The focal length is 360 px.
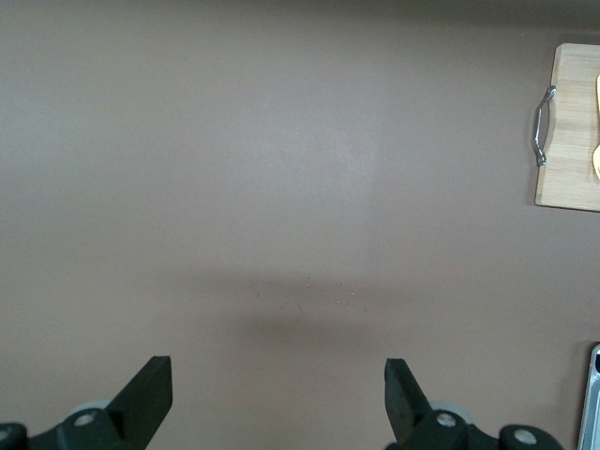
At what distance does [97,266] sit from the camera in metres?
0.587

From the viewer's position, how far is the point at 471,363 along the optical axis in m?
0.577

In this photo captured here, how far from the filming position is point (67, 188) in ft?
1.898

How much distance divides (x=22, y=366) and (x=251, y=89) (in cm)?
59.3

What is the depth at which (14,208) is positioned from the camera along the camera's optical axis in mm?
585

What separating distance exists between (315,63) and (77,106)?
38.0 cm

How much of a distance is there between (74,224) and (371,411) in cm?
56.9

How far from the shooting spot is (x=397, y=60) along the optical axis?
0.546 m

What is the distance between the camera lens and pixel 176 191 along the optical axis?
572 millimetres

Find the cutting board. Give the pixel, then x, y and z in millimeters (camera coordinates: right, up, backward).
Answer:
(572, 131), at (401, 145, -536)

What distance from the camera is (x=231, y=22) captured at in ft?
1.805

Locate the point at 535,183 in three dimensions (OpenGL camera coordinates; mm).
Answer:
(357, 70, -553)

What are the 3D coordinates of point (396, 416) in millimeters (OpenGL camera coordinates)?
(34, -69, -134)

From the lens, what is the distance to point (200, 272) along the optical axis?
58.1cm

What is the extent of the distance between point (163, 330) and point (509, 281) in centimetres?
55.8
